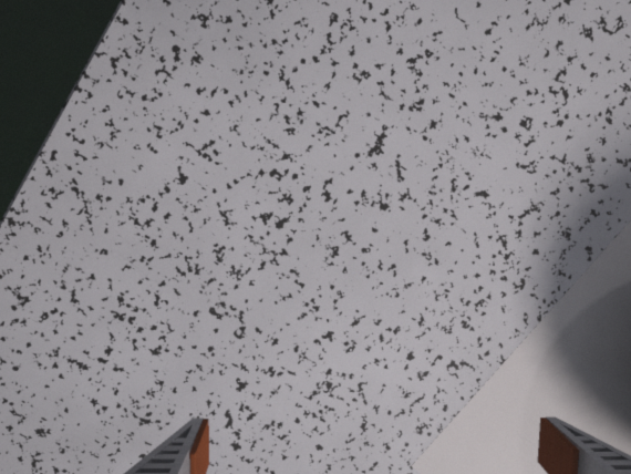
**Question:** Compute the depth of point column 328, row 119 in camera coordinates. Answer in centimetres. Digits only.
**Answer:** 22.2

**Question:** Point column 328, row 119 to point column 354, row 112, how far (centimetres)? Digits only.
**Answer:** 1.2

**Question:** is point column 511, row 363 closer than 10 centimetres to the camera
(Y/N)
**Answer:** N

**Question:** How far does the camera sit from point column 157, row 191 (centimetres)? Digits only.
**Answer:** 22.2

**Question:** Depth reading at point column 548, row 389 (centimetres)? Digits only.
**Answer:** 24.3

